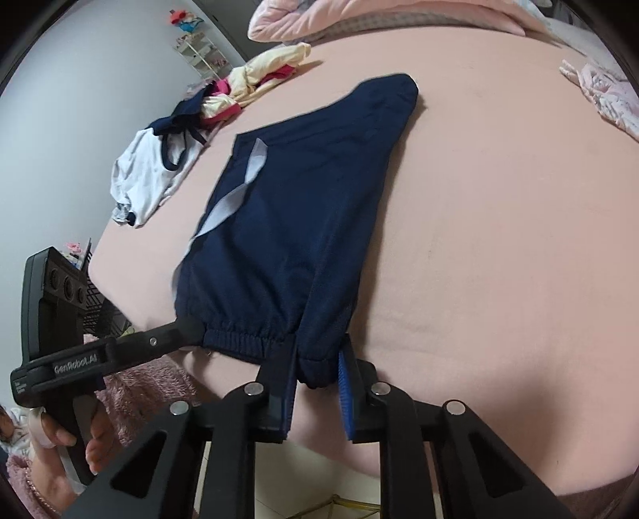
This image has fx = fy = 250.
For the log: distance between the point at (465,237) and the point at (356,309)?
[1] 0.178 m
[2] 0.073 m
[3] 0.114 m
2
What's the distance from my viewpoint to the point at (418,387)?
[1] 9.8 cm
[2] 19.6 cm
1
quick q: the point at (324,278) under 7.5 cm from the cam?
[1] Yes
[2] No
2
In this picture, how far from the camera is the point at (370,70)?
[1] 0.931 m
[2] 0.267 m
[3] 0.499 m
2
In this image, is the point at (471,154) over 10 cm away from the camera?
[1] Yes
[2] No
1
